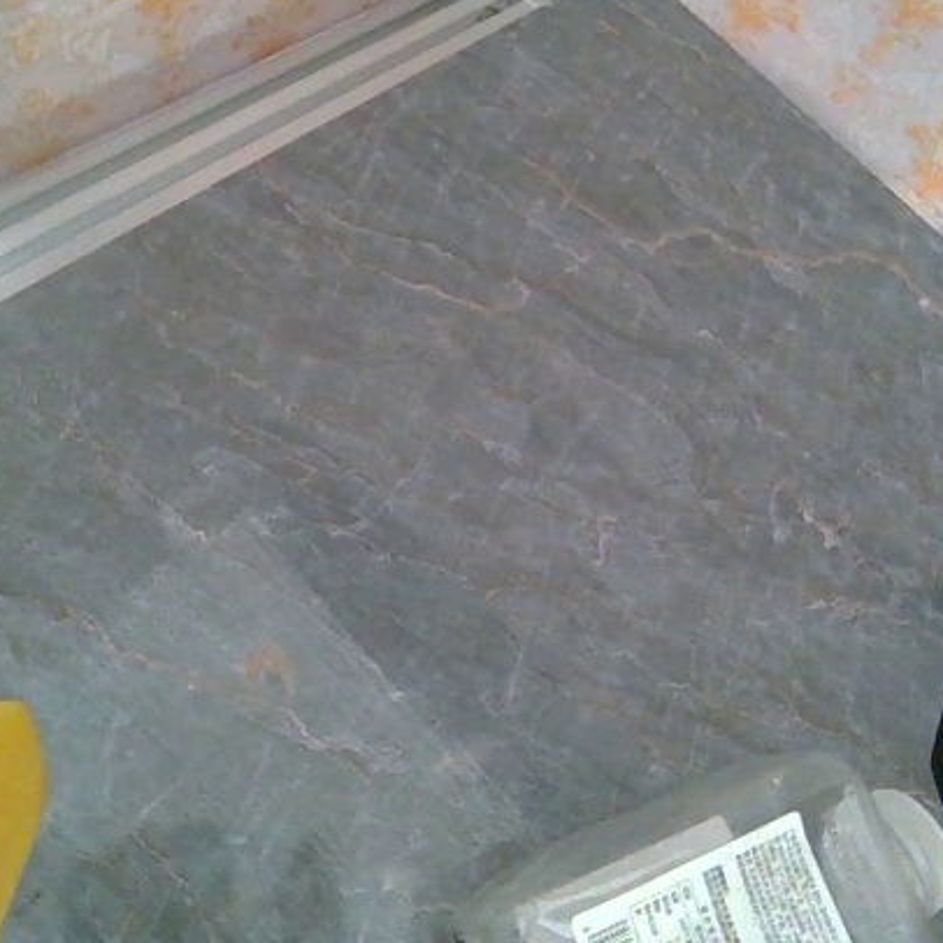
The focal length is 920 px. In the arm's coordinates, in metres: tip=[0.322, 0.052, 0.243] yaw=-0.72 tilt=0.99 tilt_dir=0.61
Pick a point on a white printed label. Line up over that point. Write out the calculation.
White printed label: pixel (756, 890)
Where the gripper would land: (254, 828)
Gap right in the picture ≈ 0.146 m
Gap up in the picture ≈ -0.018 m
Picture right, in the arm's axes = (cos(yaw), sin(yaw)) = (cos(-0.72), sin(-0.72)) = (0.752, -0.659)
Picture up, in the arm's axes = (-sin(yaw), cos(yaw)) = (0.659, 0.752)
Move = gap right × picture right + gap up × picture up = 0.146 × (0.752, -0.659) + (-0.018) × (0.659, 0.752) = (0.098, -0.110) m
Target = tip + move = (0.322, 0.052) + (0.098, -0.110) = (0.420, -0.058) m
Length of the move = √(0.098² + (-0.110)²) = 0.147 m
Already lined up (within 0.02 m)? 0.147 ≥ 0.02, so no
